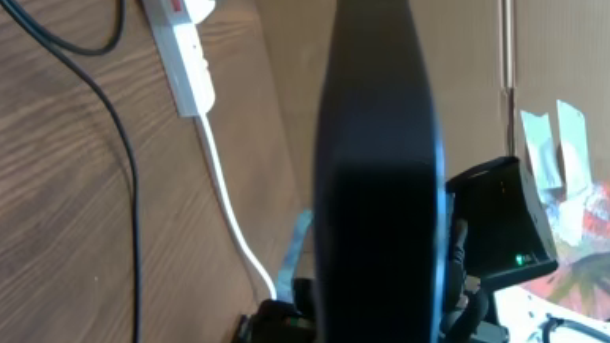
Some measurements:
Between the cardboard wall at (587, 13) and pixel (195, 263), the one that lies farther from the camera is the cardboard wall at (587, 13).
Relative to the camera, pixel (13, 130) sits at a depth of 36.8 centimeters.
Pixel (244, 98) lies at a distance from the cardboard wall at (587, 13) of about 61.6 centimeters.
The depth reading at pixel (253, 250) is 78.6 centimeters.
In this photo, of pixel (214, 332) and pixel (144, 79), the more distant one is pixel (214, 332).
